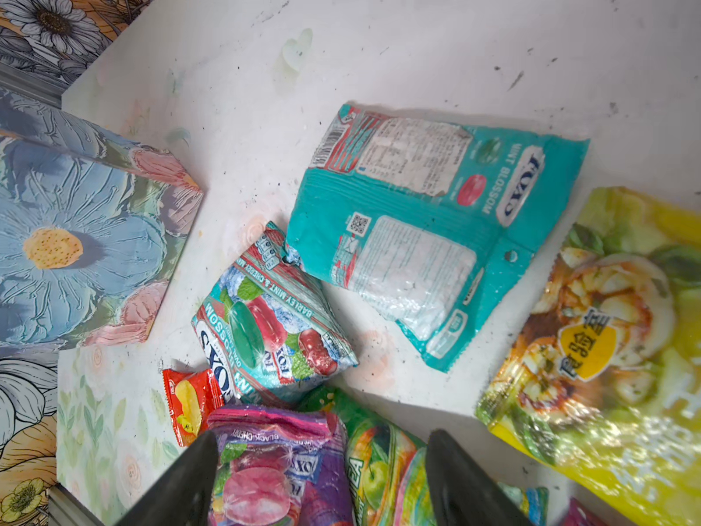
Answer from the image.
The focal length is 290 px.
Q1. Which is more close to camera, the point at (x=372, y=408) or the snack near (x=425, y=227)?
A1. That's the snack near (x=425, y=227).

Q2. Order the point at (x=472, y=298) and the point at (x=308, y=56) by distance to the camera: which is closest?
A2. The point at (x=472, y=298) is closest.

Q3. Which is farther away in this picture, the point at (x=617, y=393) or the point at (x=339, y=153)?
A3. The point at (x=339, y=153) is further.

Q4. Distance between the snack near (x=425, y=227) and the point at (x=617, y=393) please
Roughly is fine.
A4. Around 0.10 metres.

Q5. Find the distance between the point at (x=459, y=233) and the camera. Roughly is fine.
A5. 0.16 metres from the camera.

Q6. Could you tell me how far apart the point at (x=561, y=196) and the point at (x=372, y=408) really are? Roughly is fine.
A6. Somewhere around 0.17 metres.

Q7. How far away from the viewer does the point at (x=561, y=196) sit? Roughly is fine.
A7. I'd estimate 0.16 metres.

